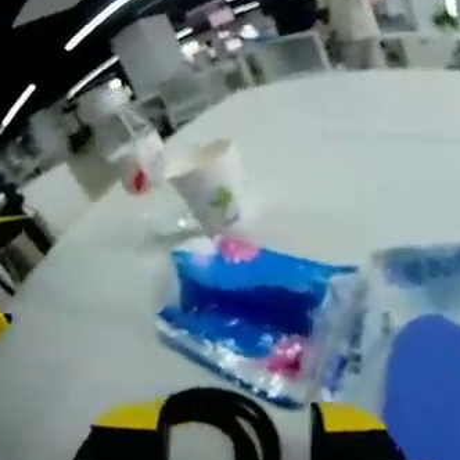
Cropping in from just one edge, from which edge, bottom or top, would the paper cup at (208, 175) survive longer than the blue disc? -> Bottom
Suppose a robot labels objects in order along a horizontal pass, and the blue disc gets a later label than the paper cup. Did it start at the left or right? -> Left
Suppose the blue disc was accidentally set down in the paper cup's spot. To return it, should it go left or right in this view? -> Right
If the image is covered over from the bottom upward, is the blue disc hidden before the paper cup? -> Yes
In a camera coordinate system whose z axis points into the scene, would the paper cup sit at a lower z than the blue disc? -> No
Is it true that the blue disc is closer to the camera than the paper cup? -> Yes
